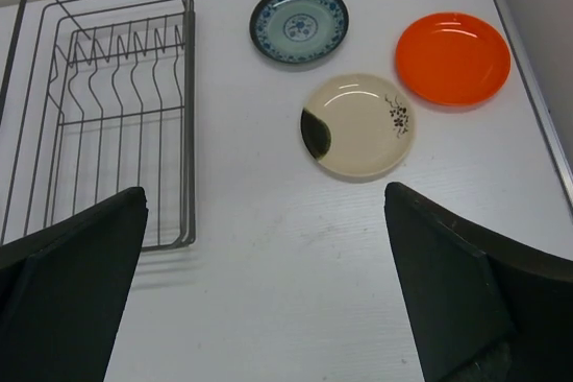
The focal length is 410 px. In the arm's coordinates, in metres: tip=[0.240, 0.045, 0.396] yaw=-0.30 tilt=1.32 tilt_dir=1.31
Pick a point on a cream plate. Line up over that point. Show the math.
Cream plate: at (356, 120)
Where the gripper would land: (321, 290)
Gap right in the image ≈ 0.058 m
Gap up in the image ≈ 0.215 m
Image right, in the arm's axes = (cos(yaw), sin(yaw)) = (cos(-0.30), sin(-0.30)) = (0.955, -0.296)
Image up, in the arm's axes = (-sin(yaw), cos(yaw)) = (0.296, 0.955)
Move = gap right × image right + gap up × image up = 0.058 × (0.955, -0.296) + 0.215 × (0.296, 0.955) = (0.119, 0.188) m
Target = tip + move = (0.240, 0.045) + (0.119, 0.188) = (0.359, 0.233) m
Length of the move = √(0.119² + 0.188²) = 0.222 m
Already lined up (within 0.02 m)? 0.222 ≥ 0.02, so no
